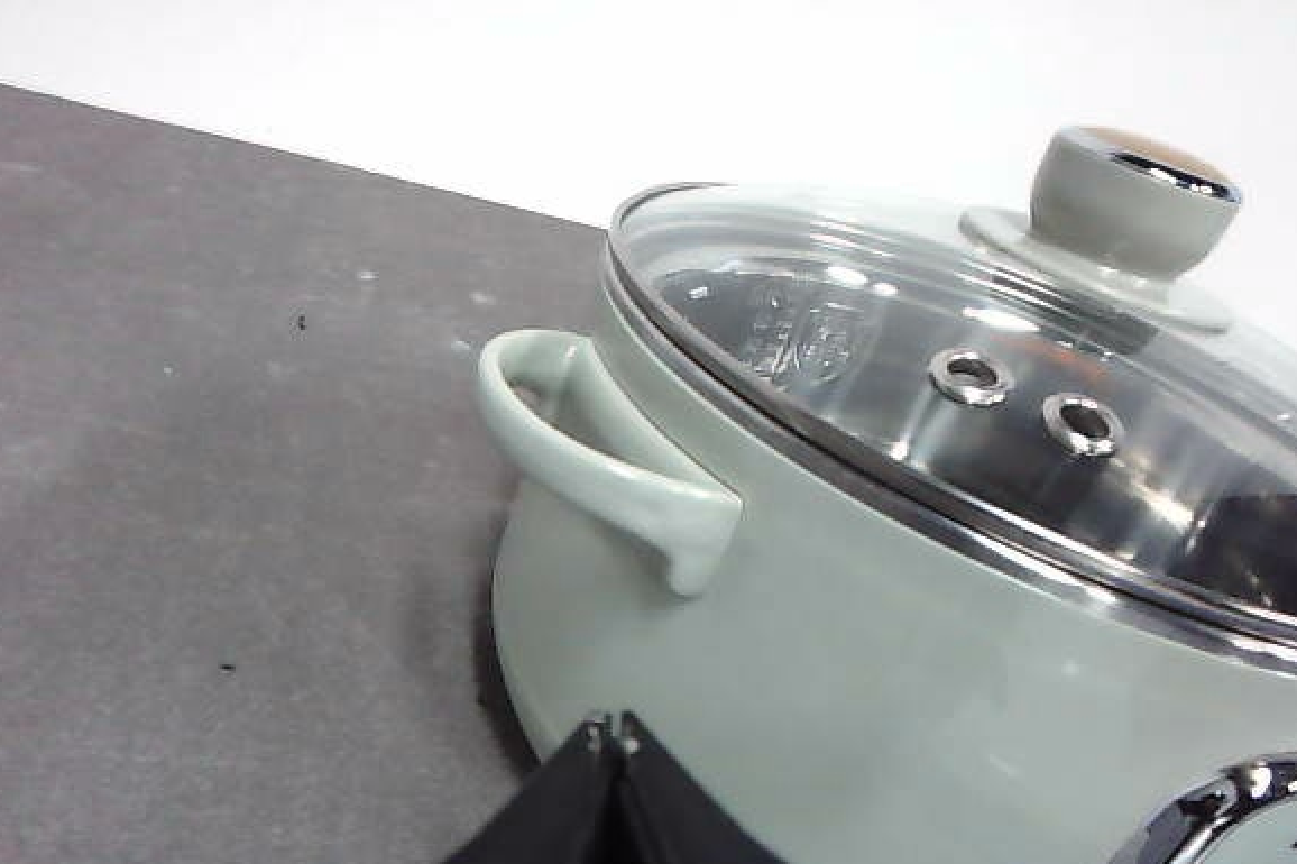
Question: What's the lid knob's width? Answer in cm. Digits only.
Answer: 3.0

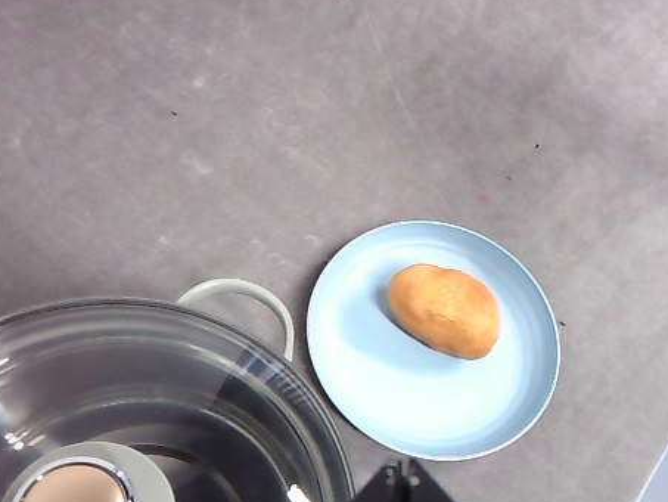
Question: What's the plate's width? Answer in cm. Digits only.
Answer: 20.1

